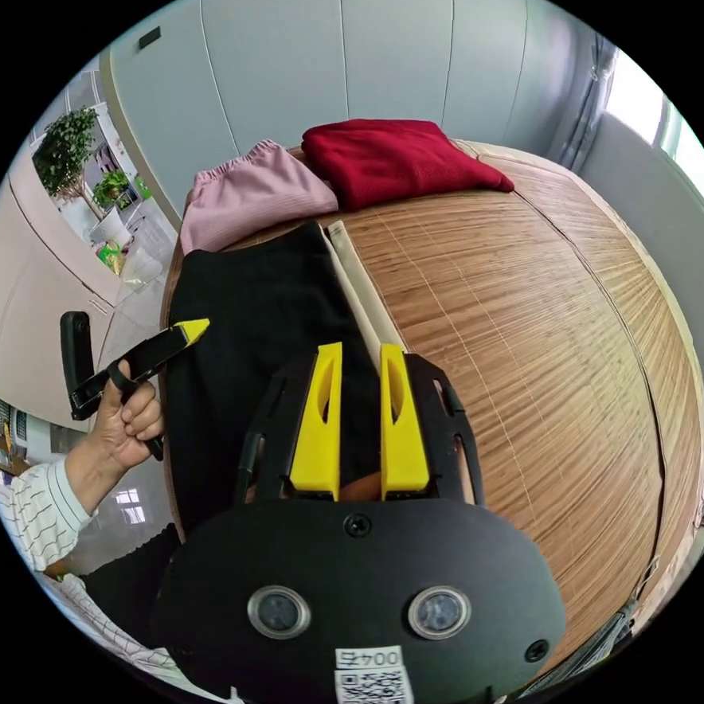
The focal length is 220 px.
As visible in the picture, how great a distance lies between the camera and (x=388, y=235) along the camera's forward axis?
305 mm

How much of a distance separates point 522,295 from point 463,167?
0.294 meters

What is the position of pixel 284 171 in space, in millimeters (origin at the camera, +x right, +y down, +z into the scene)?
(-130, -335, 326)

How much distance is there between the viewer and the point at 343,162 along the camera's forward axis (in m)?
0.326

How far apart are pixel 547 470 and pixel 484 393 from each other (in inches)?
5.00

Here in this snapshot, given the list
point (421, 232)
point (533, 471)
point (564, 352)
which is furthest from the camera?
point (421, 232)

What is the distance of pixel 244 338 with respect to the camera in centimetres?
24.4

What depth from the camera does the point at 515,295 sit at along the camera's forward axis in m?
0.254

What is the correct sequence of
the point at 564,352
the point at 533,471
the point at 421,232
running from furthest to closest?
the point at 421,232, the point at 564,352, the point at 533,471

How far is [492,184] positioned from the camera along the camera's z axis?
1.132ft

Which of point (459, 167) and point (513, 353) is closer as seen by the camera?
point (513, 353)

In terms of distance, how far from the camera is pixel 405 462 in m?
0.064

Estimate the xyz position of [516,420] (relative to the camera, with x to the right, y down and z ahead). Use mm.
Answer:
(179, 74, 193)

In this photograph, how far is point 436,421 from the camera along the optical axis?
75 millimetres

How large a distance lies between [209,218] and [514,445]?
533mm

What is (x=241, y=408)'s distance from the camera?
212 millimetres

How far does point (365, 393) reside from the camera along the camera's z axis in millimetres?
216

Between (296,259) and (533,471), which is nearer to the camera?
(533,471)

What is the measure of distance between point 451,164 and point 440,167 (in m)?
0.037

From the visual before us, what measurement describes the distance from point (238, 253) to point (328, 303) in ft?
0.566

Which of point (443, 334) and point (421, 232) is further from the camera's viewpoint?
point (421, 232)

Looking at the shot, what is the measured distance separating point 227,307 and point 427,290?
25.5cm

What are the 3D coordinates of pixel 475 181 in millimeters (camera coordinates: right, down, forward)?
(248, -357, 333)
